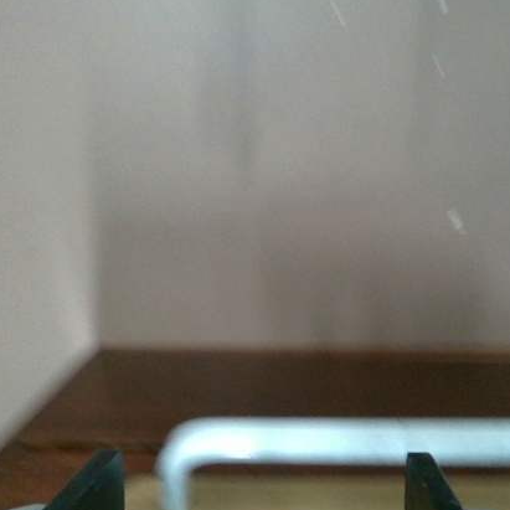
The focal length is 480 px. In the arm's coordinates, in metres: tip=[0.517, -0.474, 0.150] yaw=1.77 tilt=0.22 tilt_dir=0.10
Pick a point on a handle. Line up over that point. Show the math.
Handle: pixel (369, 442)
Spot straight below the gripper: (283, 316)
Offset right in the picture: about 0.037 m
Offset up in the picture: about 0.010 m, ignoring height (the point only appears below the landing spot because of the viewpoint)
Picture right, in the arm's axes = (cos(yaw), sin(yaw)) = (cos(1.77), sin(1.77)) = (-0.198, 0.980)
Picture up, in the arm's axes = (-sin(yaw), cos(yaw)) = (-0.980, -0.198)
Move = offset right * picture right + offset up * picture up = 0.037 * (-0.198, 0.980) + 0.010 * (-0.980, -0.198) = (-0.017, 0.034) m
Target = tip + move = (0.517, -0.474) + (-0.017, 0.034) = (0.500, -0.440) m
Length of the move = sqrt((-0.017)^2 + 0.034^2) = 0.038 m
Lined up to begin with (within 0.02 m)? 0.038 >= 0.02, so no
